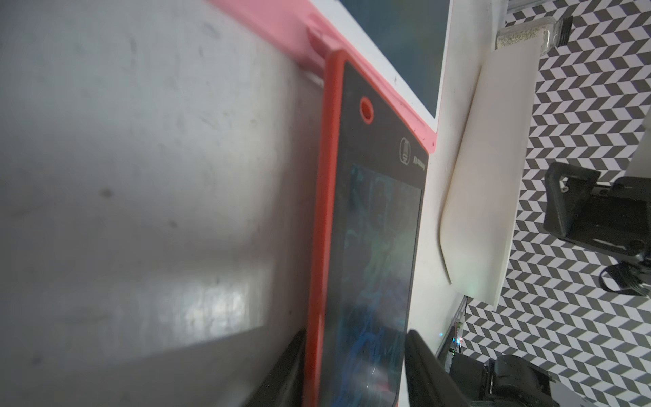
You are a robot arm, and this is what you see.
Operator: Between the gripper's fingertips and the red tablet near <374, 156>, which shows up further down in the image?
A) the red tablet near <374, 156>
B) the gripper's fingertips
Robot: B
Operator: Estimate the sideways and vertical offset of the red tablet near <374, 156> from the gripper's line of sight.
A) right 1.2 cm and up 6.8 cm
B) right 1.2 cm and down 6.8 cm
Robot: A
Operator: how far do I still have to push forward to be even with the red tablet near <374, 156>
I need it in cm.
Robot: 2.2 cm
